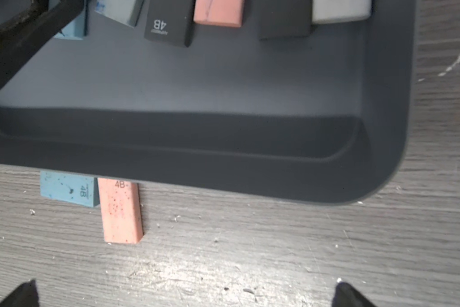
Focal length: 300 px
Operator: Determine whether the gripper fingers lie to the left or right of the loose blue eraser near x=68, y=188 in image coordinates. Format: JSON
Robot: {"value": "right"}
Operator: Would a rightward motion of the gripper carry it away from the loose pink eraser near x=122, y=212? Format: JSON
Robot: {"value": true}
